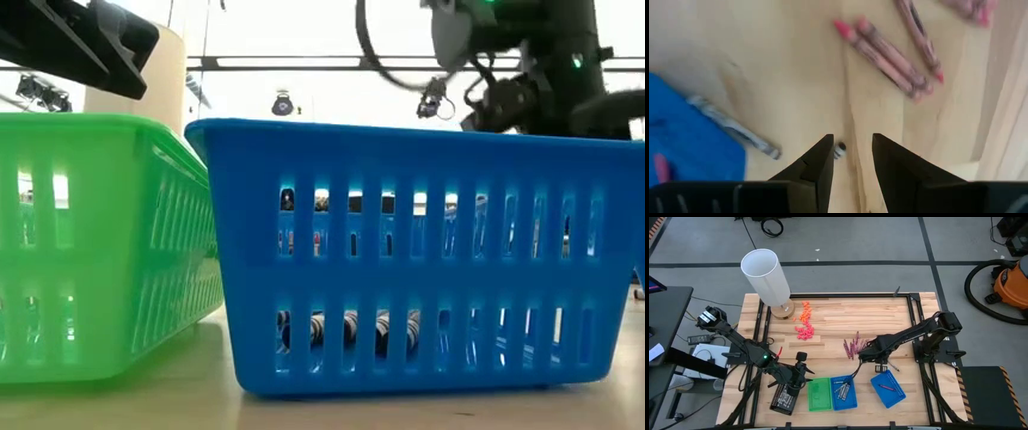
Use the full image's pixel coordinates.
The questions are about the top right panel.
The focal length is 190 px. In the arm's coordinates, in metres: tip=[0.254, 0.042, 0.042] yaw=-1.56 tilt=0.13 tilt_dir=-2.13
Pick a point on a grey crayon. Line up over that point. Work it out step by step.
Grey crayon: pixel (735, 127)
Spot straight below the gripper: (843, 103)
Offset right in the image ≈ -0.087 m
Offset up in the image ≈ -0.016 m
Image right, in the arm's axes = (cos(yaw), sin(yaw)) = (cos(-1.56), sin(-1.56)) = (0.011, -1.000)
Image up, in the arm's axes = (-sin(yaw), cos(yaw)) = (1.000, 0.011)
Move = offset right · image right + offset up · image up = -0.087 · (0.011, -1.000) + (-0.016) · (1.000, 0.011) = (-0.017, 0.087) m
Target = tip + move = (0.254, 0.042) + (-0.017, 0.087) = (0.237, 0.129) m
Length of the move = √((-0.017)² + 0.087²) = 0.089 m
Lined up already (within 0.02 m)? 0.089 ≥ 0.02, so no
